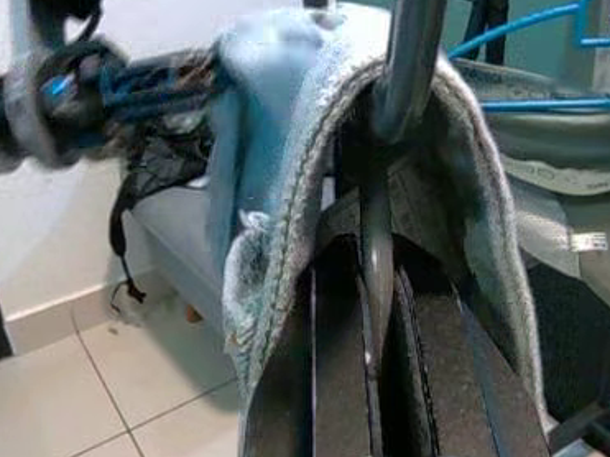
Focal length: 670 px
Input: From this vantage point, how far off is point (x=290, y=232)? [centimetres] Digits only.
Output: 9.0
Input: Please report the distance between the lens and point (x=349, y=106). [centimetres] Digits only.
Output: 8.5
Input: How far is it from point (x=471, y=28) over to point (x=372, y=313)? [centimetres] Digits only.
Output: 61.9
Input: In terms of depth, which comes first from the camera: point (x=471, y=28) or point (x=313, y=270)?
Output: point (x=313, y=270)
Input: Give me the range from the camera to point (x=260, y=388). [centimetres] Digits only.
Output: 7.5
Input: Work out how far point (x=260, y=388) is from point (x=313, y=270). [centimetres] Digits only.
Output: 1.6
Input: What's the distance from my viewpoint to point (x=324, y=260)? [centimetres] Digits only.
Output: 8.4
